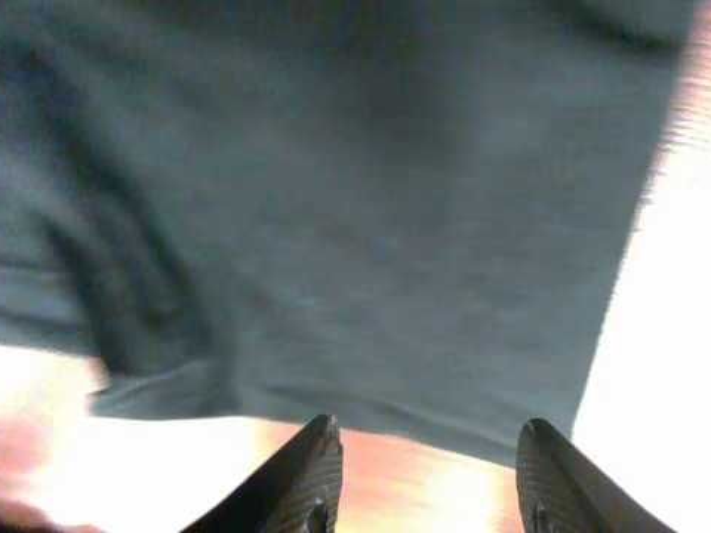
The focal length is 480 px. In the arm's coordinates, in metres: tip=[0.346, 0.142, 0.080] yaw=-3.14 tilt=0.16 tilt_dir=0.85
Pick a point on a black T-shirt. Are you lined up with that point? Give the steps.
Black T-shirt: pixel (299, 193)
Where the gripper would land: (456, 231)
Error right in the picture ≈ -0.057 m
Error up in the picture ≈ 0.012 m
Picture right, in the arm's axes = (cos(yaw), sin(yaw)) = (cos(-3.14), sin(-3.14)) = (-1.000, -0.002)
Picture up, in the arm's axes = (-sin(yaw), cos(yaw)) = (0.002, -1.000)
Move = error right · picture right + error up · picture up = -0.057 · (-1.000, -0.002) + 0.012 · (0.002, -1.000) = (0.057, -0.012) m
Goal = tip + move = (0.346, 0.142) + (0.057, -0.012) = (0.403, 0.130) m
Length of the move = √(0.057² + (-0.012)²) = 0.058 m
Lined up (within 0.02 m)? 0.058 ≥ 0.02, so no
